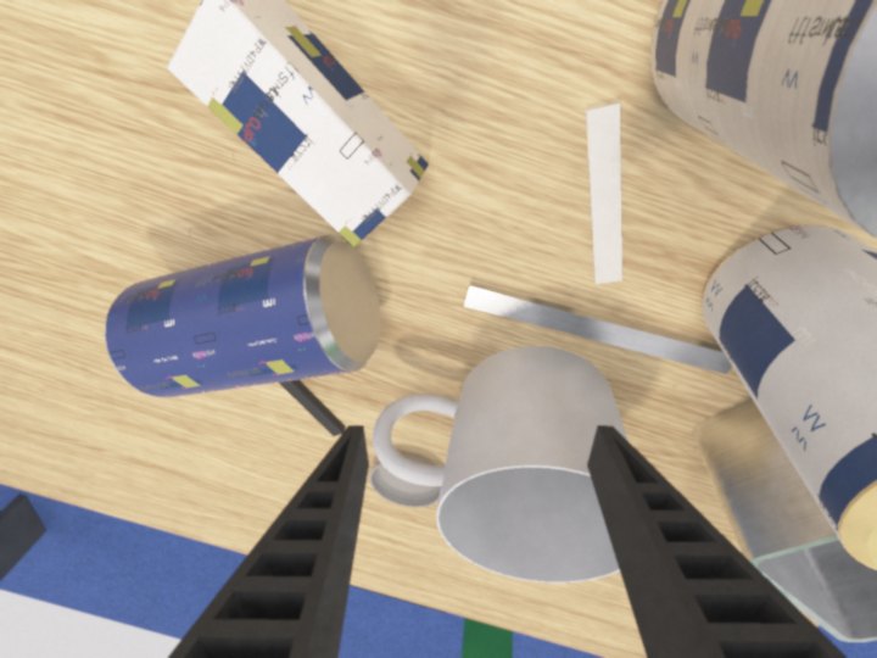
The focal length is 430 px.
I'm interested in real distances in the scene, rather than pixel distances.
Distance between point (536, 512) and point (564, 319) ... 12.3cm
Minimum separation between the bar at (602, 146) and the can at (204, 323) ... 11.2cm
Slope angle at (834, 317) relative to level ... 90 deg
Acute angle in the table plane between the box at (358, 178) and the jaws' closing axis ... 47 deg
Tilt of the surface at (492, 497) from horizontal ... 88 deg
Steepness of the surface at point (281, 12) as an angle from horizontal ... 90 deg
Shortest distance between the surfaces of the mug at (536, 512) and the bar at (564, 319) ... 1.5cm
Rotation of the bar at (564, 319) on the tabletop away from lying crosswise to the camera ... 12 deg
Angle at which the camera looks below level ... 53 deg
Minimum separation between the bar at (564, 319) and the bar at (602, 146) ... 1.8cm
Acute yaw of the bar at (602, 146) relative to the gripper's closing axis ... 76 deg
